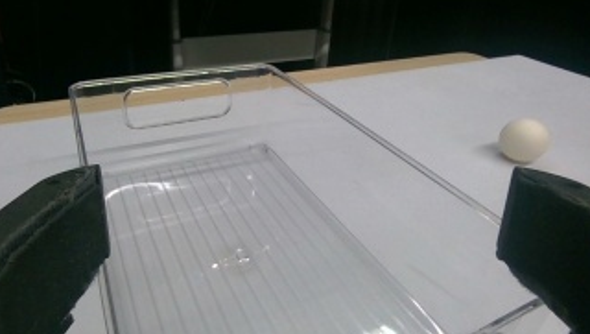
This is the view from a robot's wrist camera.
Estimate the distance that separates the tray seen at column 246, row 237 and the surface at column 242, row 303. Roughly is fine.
They're about 55 millimeters apart.
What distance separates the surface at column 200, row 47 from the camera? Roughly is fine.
It's 1772 millimeters away.
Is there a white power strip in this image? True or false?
False.
